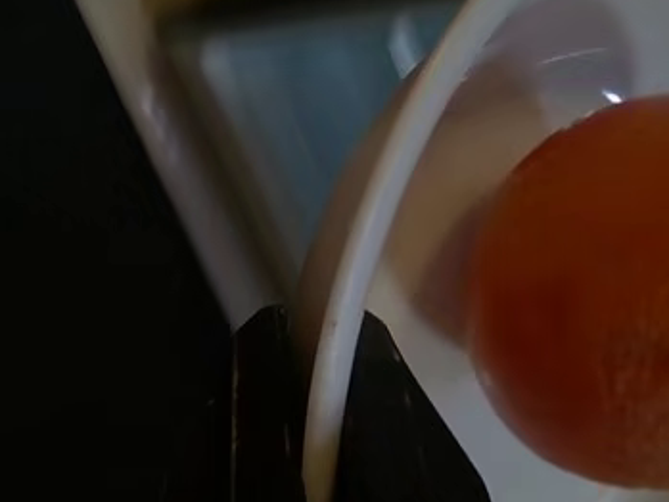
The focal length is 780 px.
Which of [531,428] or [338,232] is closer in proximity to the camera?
[338,232]

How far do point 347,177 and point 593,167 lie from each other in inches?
2.19

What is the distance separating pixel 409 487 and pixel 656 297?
5.2 cm

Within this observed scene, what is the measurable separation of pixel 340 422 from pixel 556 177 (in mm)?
69

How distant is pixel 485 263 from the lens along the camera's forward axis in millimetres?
137

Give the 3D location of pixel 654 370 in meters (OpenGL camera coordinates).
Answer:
(0.042, -0.016, -0.112)

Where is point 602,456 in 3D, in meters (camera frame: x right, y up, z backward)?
(0.040, -0.031, -0.126)

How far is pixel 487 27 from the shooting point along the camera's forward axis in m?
0.077

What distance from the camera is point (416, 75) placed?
0.078 m

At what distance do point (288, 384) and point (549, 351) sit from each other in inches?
2.09

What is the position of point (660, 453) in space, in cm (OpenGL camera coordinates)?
(4.7, -2.9, -12.2)

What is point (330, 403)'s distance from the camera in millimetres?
78

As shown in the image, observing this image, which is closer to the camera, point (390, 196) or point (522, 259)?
point (390, 196)

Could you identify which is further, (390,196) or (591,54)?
(591,54)

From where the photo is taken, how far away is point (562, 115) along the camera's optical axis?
142 millimetres

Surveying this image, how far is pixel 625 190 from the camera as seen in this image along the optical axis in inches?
4.62

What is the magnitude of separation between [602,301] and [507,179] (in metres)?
0.035

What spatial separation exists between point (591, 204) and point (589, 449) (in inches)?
1.46

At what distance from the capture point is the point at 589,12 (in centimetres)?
12.8

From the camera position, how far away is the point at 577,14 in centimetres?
12.7

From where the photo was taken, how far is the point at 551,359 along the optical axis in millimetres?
120
